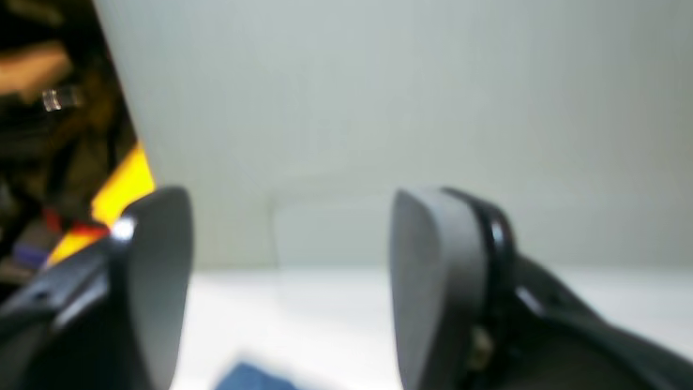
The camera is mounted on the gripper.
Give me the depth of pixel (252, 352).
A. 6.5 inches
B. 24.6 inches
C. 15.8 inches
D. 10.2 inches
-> C.
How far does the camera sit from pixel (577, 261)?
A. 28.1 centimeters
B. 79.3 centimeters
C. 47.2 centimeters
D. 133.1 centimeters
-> C.
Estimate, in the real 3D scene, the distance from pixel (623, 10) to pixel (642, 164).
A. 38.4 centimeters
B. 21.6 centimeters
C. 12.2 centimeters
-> C.
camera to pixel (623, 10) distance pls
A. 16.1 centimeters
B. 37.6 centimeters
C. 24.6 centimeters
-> B.
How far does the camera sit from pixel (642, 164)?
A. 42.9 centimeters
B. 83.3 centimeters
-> A.
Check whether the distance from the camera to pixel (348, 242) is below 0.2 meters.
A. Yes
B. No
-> B.
